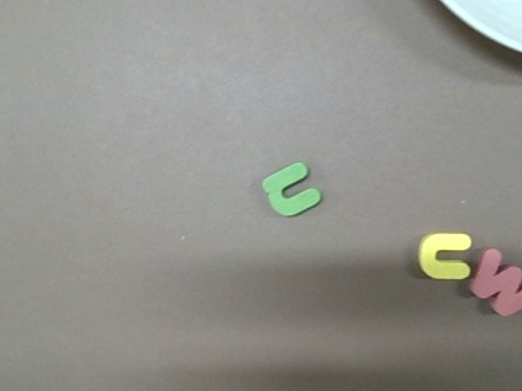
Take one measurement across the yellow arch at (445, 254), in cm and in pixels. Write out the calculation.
Actual size ≈ 2.3 cm
Opposite edges: (445, 233), (445, 278)
Size in the image = 278 - 233 = 45 px
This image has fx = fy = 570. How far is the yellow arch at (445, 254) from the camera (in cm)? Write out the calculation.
Distance = focal length · actual size / size in the image = 570 · 2.3 / 45 = 29.1 cm
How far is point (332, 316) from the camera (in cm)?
29.3
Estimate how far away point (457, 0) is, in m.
0.258
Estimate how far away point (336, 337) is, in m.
0.294
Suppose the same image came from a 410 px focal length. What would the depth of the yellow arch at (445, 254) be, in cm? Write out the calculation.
Distance = focal length · actual size / size in the image = 410 · 2.3 / 45 = 21.0 cm
